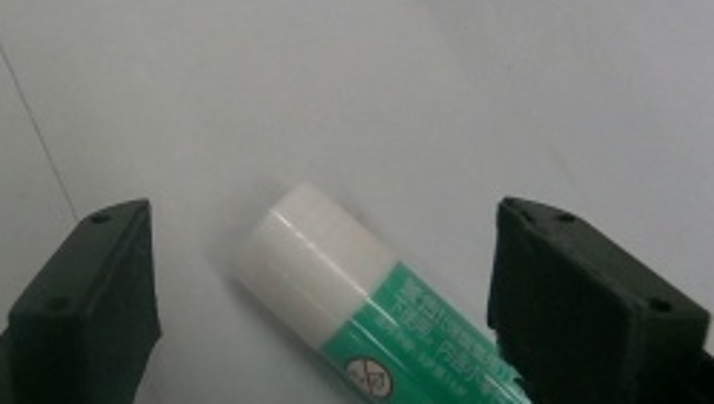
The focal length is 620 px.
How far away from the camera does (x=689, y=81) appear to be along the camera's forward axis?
0.168m

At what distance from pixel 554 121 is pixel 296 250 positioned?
7.7 cm

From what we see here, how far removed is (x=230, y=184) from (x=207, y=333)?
3.5cm

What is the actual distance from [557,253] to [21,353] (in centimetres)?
6.7

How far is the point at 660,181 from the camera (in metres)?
0.161

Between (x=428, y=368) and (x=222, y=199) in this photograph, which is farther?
(x=222, y=199)

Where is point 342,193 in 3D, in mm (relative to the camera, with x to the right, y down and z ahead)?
(-4, -2, 149)

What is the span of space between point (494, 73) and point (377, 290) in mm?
70

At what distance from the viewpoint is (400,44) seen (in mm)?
160

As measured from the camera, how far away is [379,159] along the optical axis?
0.499ft

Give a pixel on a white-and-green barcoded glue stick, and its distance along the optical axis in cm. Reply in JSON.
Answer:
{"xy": [422, 368], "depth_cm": 11.8}

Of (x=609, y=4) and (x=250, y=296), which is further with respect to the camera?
(x=609, y=4)

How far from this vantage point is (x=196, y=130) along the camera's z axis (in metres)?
0.147

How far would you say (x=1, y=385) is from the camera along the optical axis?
5.8cm

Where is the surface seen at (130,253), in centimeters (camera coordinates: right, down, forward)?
(-3.2, 0.7, 8.6)

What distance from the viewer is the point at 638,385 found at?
0.073 m

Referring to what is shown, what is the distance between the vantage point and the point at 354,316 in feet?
0.393

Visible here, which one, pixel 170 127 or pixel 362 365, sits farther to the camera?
pixel 170 127
